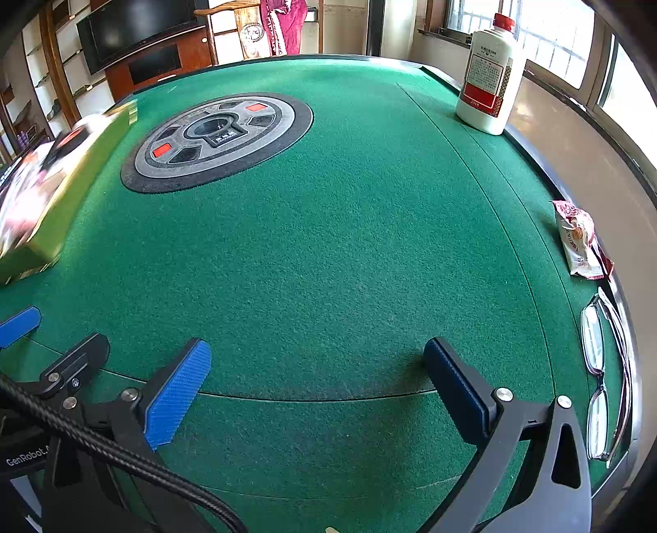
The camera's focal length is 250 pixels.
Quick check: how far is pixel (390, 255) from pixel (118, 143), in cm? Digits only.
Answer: 38.5
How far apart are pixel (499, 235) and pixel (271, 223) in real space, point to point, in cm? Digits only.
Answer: 16.0
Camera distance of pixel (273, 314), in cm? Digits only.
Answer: 12.2
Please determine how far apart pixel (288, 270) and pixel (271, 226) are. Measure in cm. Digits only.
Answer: 3.4
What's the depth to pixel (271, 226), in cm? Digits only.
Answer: 15.3
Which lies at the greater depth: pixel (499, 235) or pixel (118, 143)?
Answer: pixel (118, 143)
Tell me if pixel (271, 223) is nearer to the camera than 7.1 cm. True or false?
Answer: False.
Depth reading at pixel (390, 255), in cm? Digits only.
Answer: 13.8
